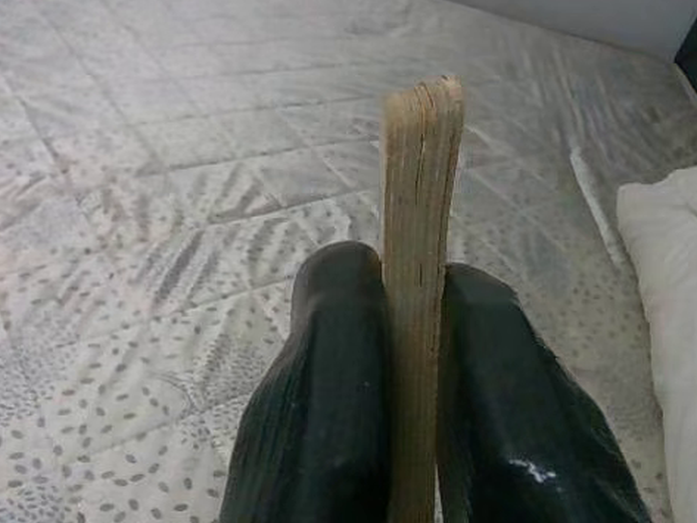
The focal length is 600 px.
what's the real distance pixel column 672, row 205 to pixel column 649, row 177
Approximately 26.5 centimetres.
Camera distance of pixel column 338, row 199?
68.9 centimetres from the camera.
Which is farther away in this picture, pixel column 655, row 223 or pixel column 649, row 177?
Probably pixel column 649, row 177.
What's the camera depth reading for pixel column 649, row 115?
Looks like 104.8 centimetres.
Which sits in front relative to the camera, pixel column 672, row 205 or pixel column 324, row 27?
I'd say pixel column 672, row 205.
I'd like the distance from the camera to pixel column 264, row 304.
55.3 centimetres.
